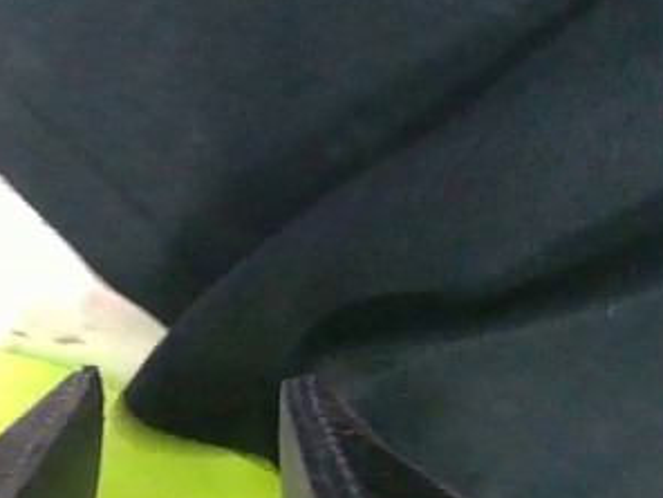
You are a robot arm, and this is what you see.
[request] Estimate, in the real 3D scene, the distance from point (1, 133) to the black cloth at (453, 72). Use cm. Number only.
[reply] 8.4
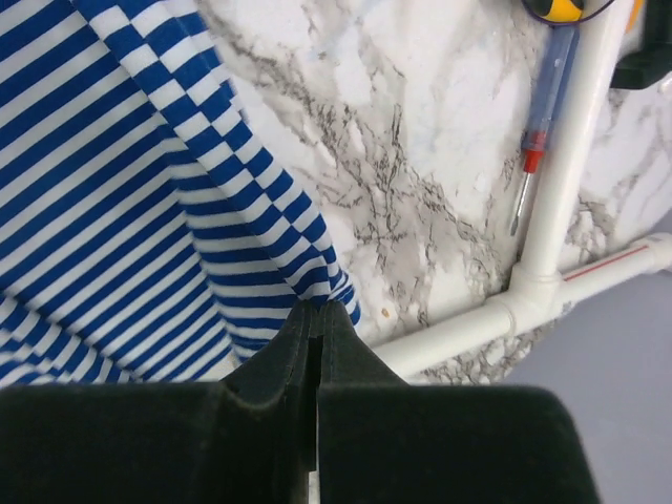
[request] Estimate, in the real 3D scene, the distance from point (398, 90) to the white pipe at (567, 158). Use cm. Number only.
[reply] 12.8
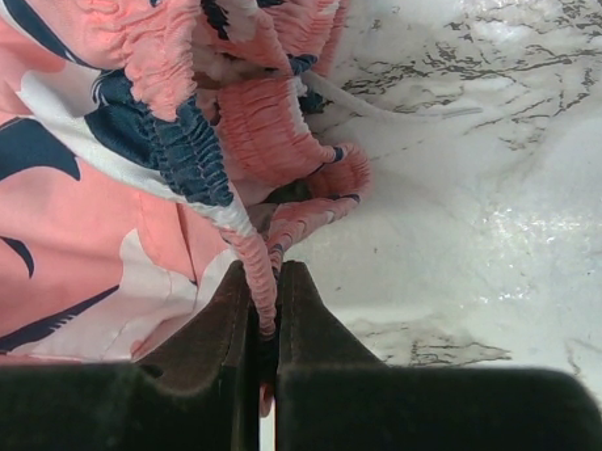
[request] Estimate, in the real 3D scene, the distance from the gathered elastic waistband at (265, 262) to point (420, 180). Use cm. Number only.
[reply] 10.5
